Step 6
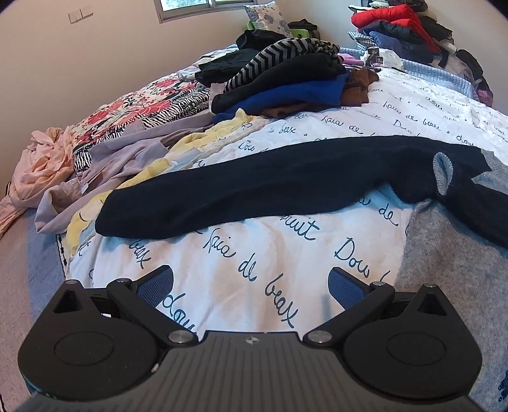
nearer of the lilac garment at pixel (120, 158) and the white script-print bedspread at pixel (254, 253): white script-print bedspread
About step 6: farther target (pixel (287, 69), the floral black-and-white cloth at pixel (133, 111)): floral black-and-white cloth at pixel (133, 111)
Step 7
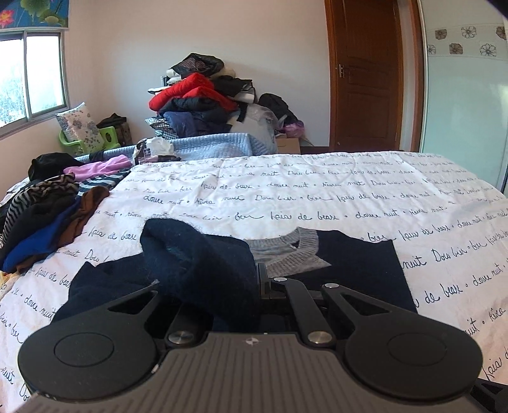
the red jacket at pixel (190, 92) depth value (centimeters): 158
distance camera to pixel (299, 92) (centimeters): 219
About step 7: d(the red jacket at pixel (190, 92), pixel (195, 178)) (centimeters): 130
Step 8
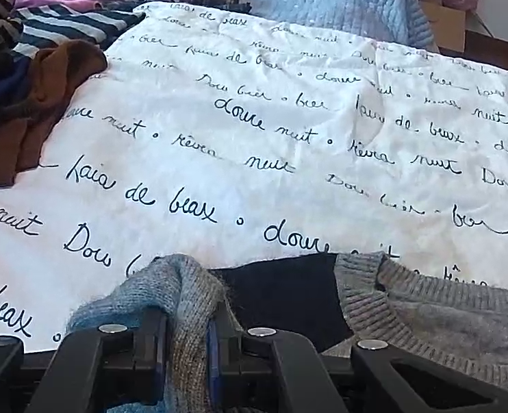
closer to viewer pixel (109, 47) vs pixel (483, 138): pixel (483, 138)
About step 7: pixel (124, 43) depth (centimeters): 188
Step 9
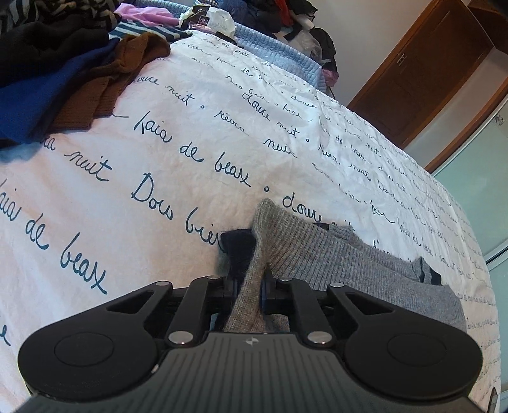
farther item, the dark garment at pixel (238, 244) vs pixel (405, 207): pixel (405, 207)
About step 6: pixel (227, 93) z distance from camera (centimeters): 49
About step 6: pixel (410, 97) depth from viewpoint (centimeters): 38
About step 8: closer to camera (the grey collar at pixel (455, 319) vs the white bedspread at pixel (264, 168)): grey collar
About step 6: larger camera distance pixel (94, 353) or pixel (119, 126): pixel (119, 126)
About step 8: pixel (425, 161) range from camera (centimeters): 42
